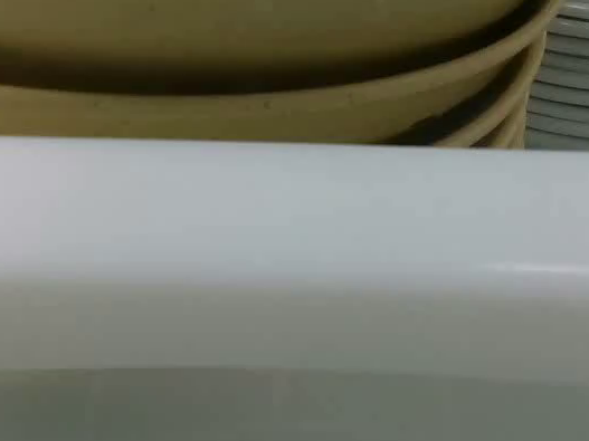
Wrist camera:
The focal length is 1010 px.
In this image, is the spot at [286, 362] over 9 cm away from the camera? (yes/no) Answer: yes
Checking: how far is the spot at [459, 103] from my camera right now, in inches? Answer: 7.9 in
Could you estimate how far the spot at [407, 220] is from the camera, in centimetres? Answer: 13.6 cm
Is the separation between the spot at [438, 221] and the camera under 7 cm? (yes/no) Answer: no
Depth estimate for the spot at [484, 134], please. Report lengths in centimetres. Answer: 21.7 cm
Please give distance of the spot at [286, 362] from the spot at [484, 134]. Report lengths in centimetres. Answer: 9.6 cm
